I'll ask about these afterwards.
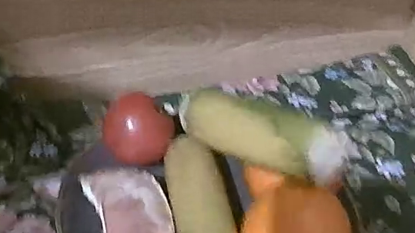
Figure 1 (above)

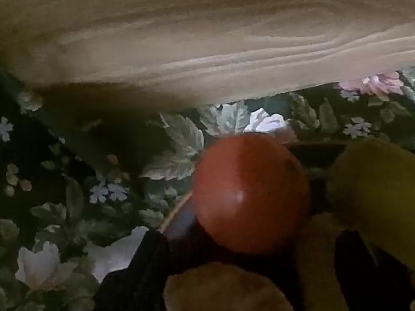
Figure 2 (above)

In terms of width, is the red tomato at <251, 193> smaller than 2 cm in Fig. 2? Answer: no
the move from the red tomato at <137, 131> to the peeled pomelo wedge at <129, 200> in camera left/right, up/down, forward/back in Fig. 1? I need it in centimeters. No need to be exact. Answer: left by 0 cm, down by 4 cm, back by 3 cm
